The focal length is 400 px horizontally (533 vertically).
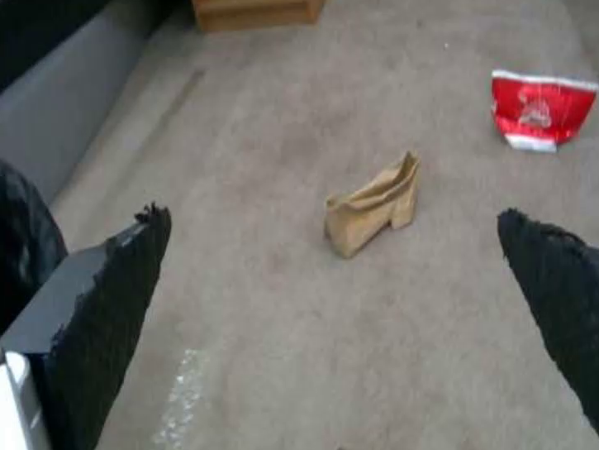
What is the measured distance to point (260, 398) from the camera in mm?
519

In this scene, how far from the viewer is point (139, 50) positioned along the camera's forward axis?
1.296 m

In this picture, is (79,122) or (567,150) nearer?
(567,150)

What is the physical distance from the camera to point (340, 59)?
3.433 ft

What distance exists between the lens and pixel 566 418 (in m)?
0.435

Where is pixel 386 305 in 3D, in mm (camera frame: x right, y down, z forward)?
(123, 85, 567)

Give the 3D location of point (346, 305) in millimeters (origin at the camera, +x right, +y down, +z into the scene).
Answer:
(68, 87, 580)

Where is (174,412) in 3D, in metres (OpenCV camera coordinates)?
(-0.163, 0.184, 0.529)

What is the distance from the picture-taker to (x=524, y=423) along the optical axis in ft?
1.442

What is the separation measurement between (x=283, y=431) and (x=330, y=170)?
1.310ft

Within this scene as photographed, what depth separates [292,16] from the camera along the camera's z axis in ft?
4.021

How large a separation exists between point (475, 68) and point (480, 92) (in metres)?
0.080

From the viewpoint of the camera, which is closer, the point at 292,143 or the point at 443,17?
the point at 292,143

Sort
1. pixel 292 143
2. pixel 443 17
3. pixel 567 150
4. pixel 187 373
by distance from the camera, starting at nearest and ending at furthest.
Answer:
1. pixel 187 373
2. pixel 567 150
3. pixel 292 143
4. pixel 443 17

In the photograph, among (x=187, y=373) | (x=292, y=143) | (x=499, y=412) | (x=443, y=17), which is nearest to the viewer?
(x=499, y=412)

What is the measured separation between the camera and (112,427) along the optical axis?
1.745 ft

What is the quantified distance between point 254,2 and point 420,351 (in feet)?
3.304

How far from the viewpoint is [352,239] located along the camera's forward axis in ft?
2.064

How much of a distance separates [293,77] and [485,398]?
752 millimetres

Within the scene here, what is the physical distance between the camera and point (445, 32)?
1026 millimetres

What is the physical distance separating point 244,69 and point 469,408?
0.877m

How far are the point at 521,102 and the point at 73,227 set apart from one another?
869mm

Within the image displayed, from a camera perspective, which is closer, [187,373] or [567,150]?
[187,373]
